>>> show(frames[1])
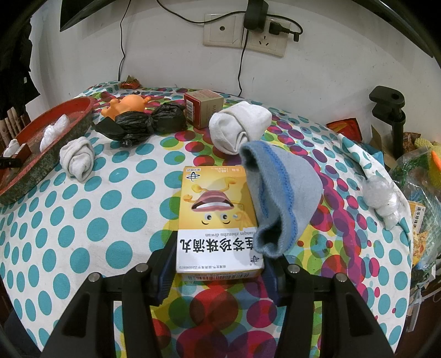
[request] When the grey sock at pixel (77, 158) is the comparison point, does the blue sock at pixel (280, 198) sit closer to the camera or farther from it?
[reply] closer
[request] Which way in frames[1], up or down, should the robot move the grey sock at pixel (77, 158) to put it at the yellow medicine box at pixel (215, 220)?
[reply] down
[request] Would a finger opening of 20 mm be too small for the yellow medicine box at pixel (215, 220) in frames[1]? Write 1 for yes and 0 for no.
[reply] 1
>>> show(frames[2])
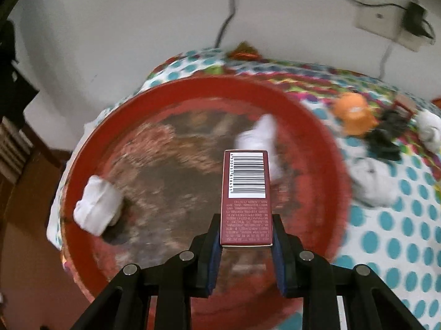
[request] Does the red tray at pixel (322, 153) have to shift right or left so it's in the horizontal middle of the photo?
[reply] left
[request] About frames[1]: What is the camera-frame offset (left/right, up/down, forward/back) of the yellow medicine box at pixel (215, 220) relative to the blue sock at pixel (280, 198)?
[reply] 30 mm to the left / 15 mm down / 32 mm forward
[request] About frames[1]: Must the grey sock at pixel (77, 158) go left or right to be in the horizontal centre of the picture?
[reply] right
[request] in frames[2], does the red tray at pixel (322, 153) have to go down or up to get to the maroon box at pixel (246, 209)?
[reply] down
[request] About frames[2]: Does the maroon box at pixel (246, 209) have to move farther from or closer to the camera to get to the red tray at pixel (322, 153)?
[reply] farther
